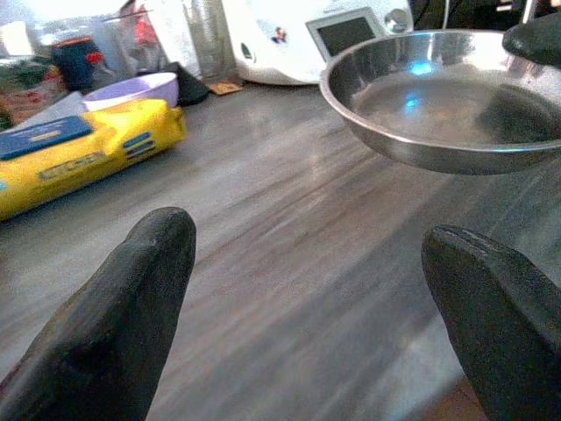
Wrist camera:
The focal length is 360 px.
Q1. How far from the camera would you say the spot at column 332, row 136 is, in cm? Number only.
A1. 35.9

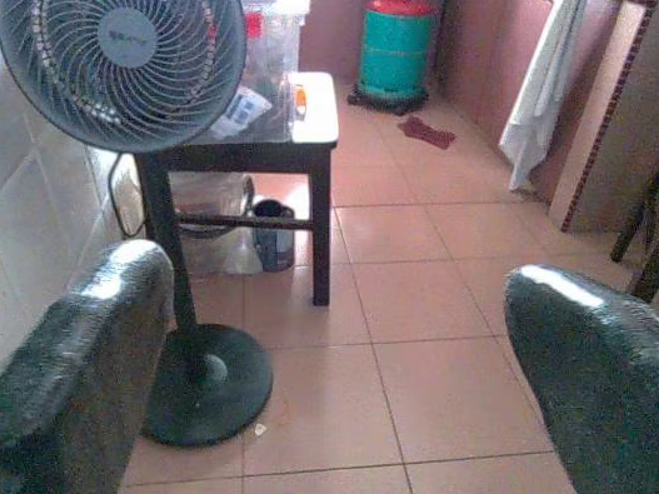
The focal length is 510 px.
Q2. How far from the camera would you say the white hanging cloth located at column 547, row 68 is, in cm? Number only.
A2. 136.3

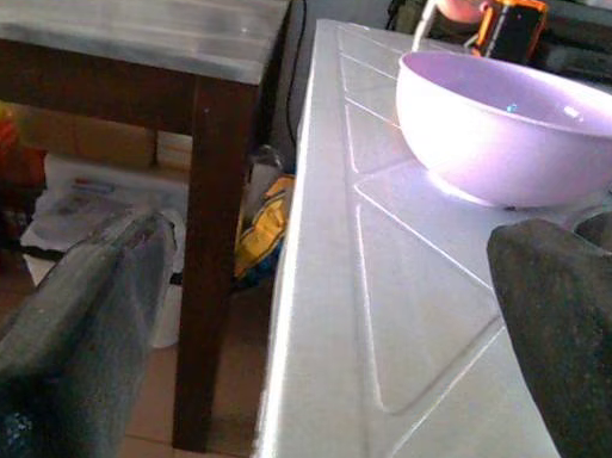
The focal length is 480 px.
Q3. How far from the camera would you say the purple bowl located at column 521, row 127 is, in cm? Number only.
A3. 22.5

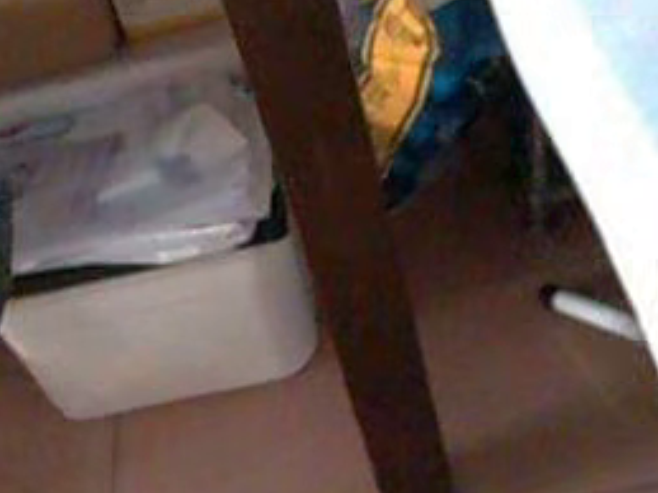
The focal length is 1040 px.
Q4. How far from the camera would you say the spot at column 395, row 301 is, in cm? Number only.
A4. 74.8

